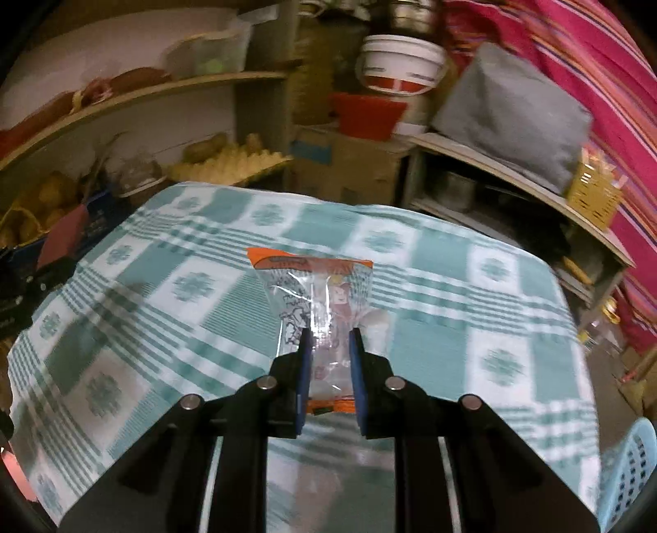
How far does the camera sit from pixel [506, 238]? No need to be exact. Tell me briefly. Pixel [506, 238] has a depth from the camera of 631 mm.
Tell me whether pixel [445, 226] is closer to the camera than pixel [501, 138]. yes
In this picture, how far from the camera is pixel [282, 279]? No need to be exact. Tell me briefly. The camera sees pixel [282, 279] at a depth of 135 mm.
quick q: pixel [436, 99] under 400 mm from the cam? no
Is pixel [287, 163] or pixel [316, 407] the nearer one? Tell me briefly. Between pixel [287, 163] and pixel [316, 407], the one more in the foreground is pixel [316, 407].
How far is pixel [445, 226] to pixel [506, 238]? No need to be exact. Tell me briefly. The straight-line distance between pixel [445, 226] and pixel [506, 238] is 479 mm.
How much distance lies between pixel [316, 407] and pixel [501, 138], point to point? No need to be exact. Tell me briefly. Between pixel [316, 407] and pixel [501, 138], the distance is 780 mm.
